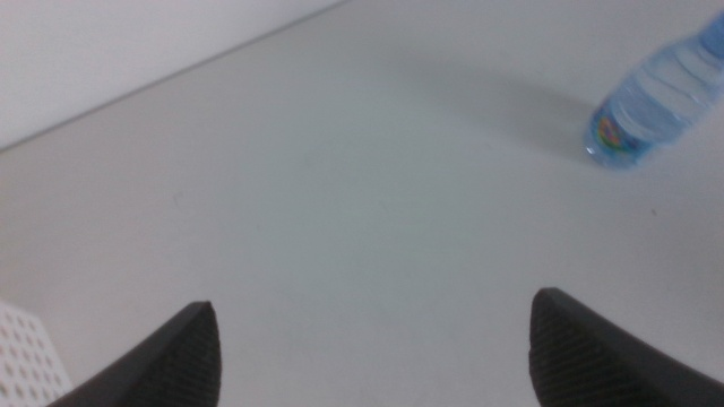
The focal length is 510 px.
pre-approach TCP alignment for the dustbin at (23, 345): left 222 mm and down 136 mm
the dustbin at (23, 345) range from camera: 330 mm
